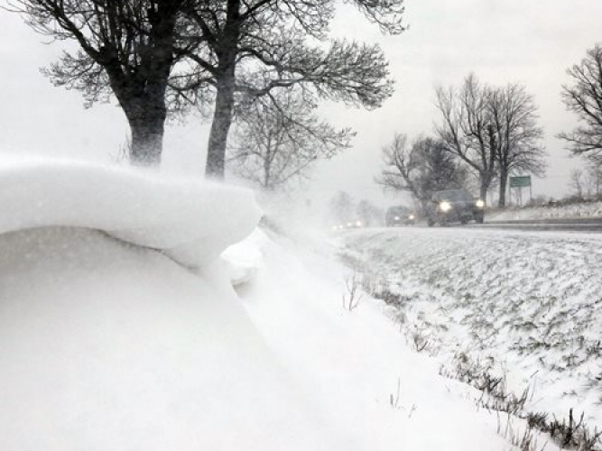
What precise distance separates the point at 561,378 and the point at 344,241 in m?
21.2

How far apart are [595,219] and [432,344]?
34.7 ft

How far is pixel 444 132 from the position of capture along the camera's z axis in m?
39.0

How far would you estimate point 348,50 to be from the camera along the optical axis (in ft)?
31.7

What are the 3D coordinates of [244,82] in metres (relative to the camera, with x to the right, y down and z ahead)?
(-1.48, -3.73, 10.85)

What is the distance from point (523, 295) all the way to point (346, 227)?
1876 inches

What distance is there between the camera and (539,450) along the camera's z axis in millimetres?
2390

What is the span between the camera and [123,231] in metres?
1.55

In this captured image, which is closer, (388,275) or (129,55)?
(129,55)

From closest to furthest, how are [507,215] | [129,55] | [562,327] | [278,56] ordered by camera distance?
[562,327]
[129,55]
[278,56]
[507,215]

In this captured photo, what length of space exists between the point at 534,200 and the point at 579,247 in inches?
1395

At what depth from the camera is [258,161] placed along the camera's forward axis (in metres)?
27.3

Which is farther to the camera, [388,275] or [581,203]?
[581,203]

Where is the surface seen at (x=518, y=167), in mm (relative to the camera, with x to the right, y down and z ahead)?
(19985, -5347, 38184)

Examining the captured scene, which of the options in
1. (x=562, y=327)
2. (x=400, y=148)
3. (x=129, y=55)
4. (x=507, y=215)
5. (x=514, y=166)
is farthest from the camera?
(x=400, y=148)

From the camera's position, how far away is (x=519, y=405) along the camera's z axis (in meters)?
3.45

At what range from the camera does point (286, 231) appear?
13017 millimetres

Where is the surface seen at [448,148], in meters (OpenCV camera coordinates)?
(13.88, -7.28, 39.24)

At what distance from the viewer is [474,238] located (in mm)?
11500

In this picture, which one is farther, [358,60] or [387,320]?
[358,60]

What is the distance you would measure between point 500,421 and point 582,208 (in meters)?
19.6

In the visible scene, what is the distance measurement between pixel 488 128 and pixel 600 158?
31.0 feet

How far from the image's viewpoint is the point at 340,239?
89.4ft
